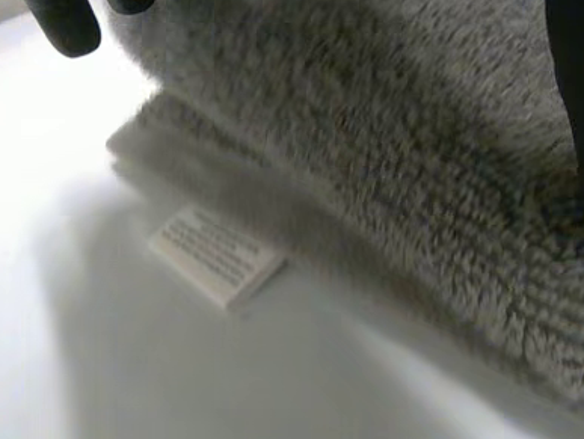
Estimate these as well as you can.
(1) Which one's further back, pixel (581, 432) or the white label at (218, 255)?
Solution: I think the white label at (218, 255).
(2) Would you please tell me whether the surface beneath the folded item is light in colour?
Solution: Yes, the surface is light in colour.
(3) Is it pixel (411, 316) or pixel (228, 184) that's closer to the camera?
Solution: Pixel (411, 316) is in front.
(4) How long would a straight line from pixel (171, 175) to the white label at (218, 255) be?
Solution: I'd say 3 inches.
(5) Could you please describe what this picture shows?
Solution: A close-up of a folded, fuzzy grey cloth with a small white tag sticking out from its edge, resting on a pale surface, with dark gripper parts at the edges of the view.
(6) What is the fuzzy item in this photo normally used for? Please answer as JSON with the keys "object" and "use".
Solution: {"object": "towel", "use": "drying or wiping things"}
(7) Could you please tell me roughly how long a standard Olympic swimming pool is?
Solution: 50 metres
